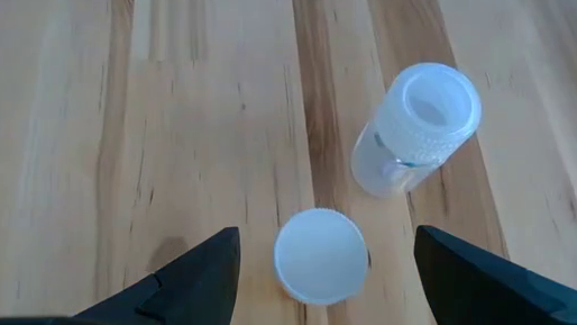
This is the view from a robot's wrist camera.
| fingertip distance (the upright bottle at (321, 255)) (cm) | 1.1 |
